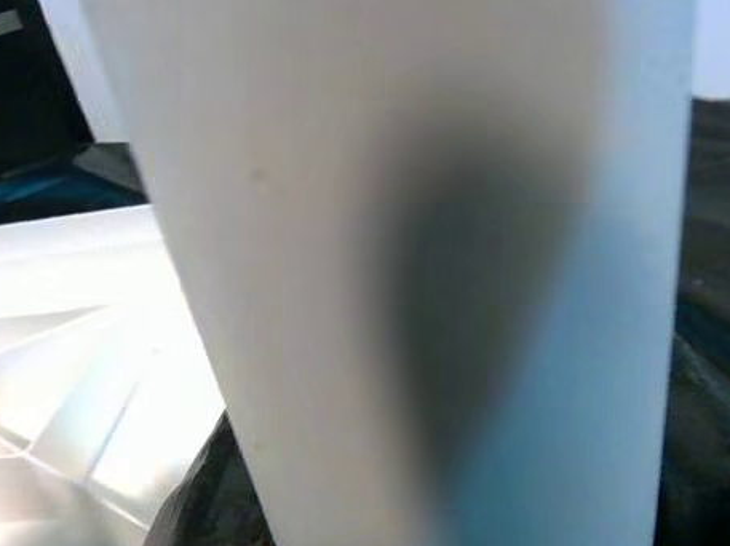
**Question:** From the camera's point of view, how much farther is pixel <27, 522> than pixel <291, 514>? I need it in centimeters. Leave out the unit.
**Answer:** 15.2

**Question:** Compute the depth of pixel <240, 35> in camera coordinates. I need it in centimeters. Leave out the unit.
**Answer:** 4.6

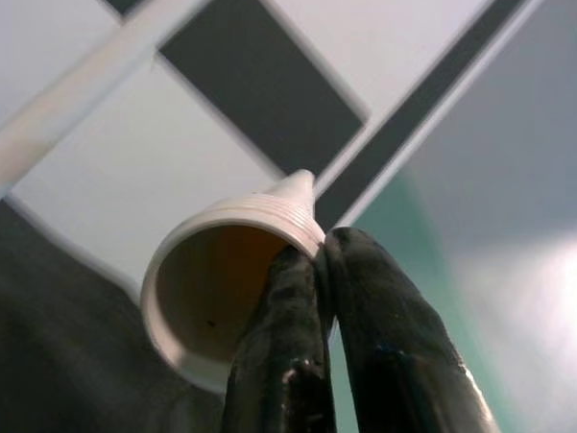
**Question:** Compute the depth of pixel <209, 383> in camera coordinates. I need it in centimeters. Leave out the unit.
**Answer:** 9.3

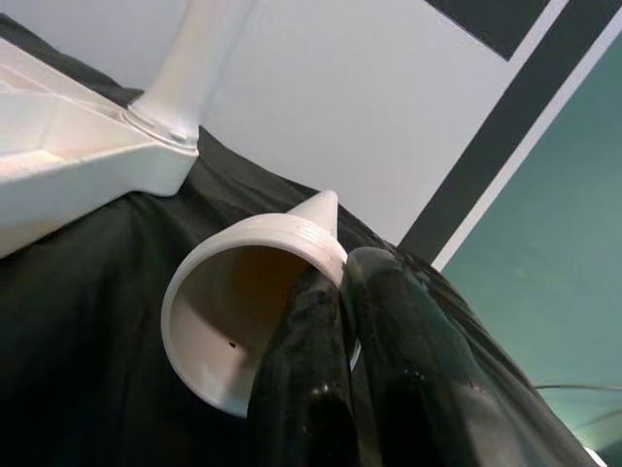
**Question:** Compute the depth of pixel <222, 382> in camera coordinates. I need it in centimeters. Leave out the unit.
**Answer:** 10.6

